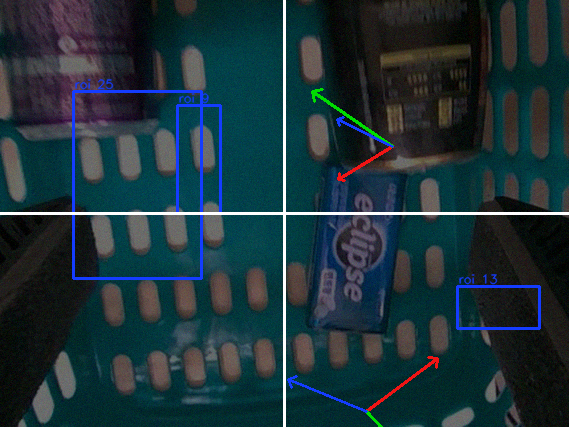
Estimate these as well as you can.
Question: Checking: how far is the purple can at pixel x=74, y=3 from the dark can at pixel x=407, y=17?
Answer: Around 4.8 in

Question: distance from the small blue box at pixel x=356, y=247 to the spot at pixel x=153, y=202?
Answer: Around 4.0 in

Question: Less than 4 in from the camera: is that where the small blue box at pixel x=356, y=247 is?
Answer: No

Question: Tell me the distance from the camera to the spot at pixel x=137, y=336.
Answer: Around 10.8 in

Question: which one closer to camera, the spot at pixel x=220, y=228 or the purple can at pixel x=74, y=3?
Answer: The purple can at pixel x=74, y=3

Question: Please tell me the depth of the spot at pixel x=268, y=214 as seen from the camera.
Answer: Around 10.2 in

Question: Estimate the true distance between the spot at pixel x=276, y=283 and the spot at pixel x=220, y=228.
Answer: Around 1.6 in

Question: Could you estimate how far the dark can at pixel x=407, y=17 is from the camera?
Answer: Around 7.0 in

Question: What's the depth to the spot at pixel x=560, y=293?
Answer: Around 3.2 in

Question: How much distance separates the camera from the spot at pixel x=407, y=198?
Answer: Around 10.2 in

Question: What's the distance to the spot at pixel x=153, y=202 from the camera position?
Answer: Around 10.2 in

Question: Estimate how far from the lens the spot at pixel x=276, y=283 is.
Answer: Around 10.5 in

